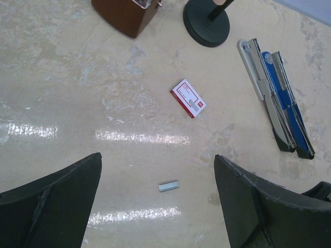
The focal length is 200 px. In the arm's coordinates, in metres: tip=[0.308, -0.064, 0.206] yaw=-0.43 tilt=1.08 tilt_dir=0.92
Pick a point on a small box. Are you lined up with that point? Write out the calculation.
Small box: pixel (189, 97)
Going straight down, the gripper lands at: (114, 161)
Gap right in the picture ≈ 0.129 m
Gap up in the picture ≈ 0.122 m
Picture right, in the arm's axes = (cos(yaw), sin(yaw)) = (cos(-0.43), sin(-0.43)) = (0.909, -0.417)
Picture up, in the arm's axes = (-sin(yaw), cos(yaw)) = (0.417, 0.909)
Move = gap right × picture right + gap up × picture up = 0.129 × (0.909, -0.417) + 0.122 × (0.417, 0.909) = (0.168, 0.057) m
Goal = tip + move = (0.308, -0.064) + (0.168, 0.057) = (0.476, -0.007) m
Length of the move = √(0.168² + 0.057²) = 0.177 m
Lined up (within 0.02 m)? 0.177 ≥ 0.02, so no
